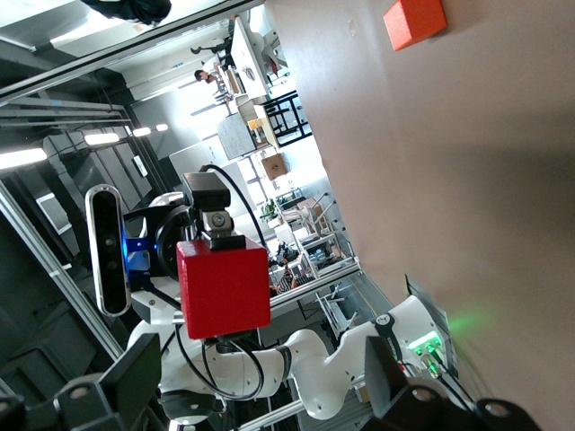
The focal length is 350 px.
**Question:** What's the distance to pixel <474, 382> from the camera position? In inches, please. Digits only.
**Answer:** 31.0

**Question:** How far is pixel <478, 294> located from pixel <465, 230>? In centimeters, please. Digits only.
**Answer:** 13.2

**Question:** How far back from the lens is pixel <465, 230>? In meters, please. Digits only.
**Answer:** 0.565

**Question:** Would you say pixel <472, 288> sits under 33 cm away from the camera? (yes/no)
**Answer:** no

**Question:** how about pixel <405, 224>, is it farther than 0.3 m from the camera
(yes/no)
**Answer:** yes

